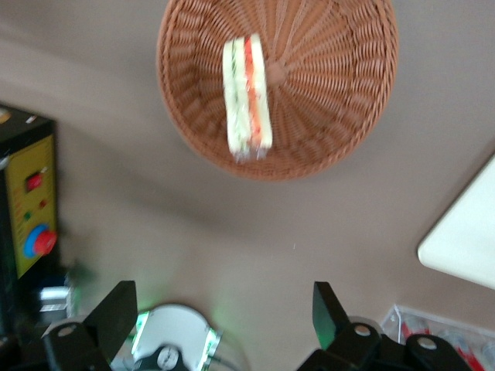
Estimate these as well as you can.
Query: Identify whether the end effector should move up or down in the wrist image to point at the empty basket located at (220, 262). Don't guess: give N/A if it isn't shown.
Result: N/A
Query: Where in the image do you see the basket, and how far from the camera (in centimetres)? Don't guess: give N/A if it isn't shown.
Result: (333, 84), 41.1 centimeters
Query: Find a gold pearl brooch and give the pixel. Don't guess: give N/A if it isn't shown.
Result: N/A
